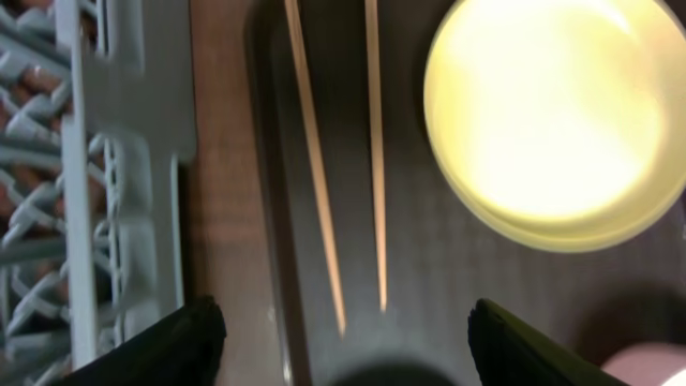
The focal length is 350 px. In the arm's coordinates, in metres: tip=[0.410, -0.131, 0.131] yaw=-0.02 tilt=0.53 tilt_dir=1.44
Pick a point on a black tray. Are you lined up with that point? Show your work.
Black tray: pixel (598, 298)
Spot straight below the gripper: (330, 259)
Error right in the image ≈ 0.185 m
Error up in the image ≈ -0.027 m
Image right, in the arm's axes = (cos(yaw), sin(yaw)) = (cos(-0.02), sin(-0.02)) = (1.000, -0.020)
Image up, in the arm's axes = (-sin(yaw), cos(yaw)) = (0.020, 1.000)
Move = error right × image right + error up × image up = 0.185 × (1.000, -0.020) + (-0.027) × (0.020, 1.000) = (0.184, -0.031) m
Goal = tip + move = (0.410, -0.131) + (0.184, -0.031) = (0.594, -0.162) m
Length of the move = √(0.184² + (-0.031)²) = 0.187 m
Lined up (within 0.02 m)? 0.187 ≥ 0.02, so no
